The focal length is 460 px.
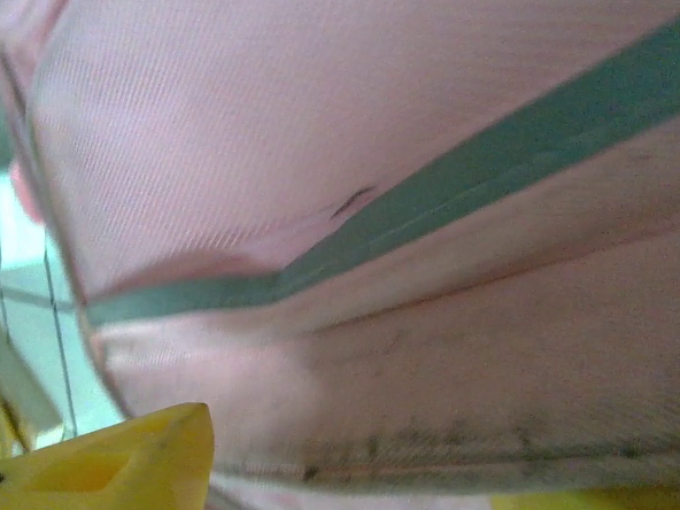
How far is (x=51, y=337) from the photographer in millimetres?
316

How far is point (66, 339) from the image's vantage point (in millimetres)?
302

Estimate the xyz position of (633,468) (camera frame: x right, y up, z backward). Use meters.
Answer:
(0.043, -0.031, -0.067)

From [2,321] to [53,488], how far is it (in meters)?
0.386

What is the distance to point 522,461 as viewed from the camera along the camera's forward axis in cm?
7.5

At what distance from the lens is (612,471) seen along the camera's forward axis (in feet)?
0.212

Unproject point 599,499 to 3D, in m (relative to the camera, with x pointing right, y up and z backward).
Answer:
(0.033, -0.031, -0.057)

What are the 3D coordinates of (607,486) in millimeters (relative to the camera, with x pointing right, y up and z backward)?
(37, -32, -62)

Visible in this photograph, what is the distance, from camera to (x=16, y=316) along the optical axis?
0.348m

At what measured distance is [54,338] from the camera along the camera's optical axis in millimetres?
312

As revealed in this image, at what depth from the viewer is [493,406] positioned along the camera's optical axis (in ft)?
0.280

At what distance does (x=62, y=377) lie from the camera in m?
0.315

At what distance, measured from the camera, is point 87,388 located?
295mm

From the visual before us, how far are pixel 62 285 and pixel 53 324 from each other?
3.8 centimetres

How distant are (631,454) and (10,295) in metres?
0.413

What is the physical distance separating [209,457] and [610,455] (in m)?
0.073

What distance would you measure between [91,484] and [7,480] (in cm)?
1.3

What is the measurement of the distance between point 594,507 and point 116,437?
0.234ft
